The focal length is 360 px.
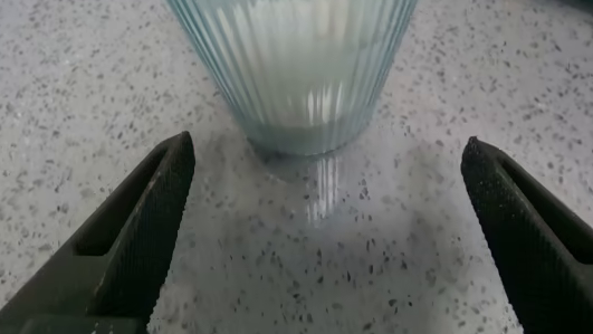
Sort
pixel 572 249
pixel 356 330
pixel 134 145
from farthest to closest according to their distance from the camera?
pixel 134 145 > pixel 356 330 > pixel 572 249

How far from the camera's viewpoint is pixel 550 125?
16.6 cm

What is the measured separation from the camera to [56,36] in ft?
0.666

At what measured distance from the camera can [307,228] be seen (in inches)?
6.06

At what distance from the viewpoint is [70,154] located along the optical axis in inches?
6.82

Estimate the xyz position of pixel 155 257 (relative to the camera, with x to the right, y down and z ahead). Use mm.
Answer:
(-36, 23, 93)

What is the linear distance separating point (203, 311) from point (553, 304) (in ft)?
0.382

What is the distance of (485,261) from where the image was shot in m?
0.145

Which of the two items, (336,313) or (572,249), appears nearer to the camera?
(572,249)

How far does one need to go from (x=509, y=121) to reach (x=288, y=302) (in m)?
0.130

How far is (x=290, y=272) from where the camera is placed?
0.147 m

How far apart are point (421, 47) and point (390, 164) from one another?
69 mm

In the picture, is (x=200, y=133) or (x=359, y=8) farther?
(x=200, y=133)

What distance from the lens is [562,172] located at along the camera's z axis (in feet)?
0.515

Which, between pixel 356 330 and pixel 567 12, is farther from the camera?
pixel 567 12

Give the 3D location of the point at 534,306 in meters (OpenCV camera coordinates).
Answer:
(0.056, 0.033, 0.084)

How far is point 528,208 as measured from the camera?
88mm

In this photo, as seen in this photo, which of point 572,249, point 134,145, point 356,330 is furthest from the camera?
point 134,145

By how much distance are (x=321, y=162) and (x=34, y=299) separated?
0.119 meters

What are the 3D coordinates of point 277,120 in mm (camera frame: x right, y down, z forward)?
(-7, -17, 130)

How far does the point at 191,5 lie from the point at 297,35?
0.087 feet

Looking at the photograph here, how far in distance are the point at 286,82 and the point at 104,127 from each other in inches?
4.59

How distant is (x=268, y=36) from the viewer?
0.089m
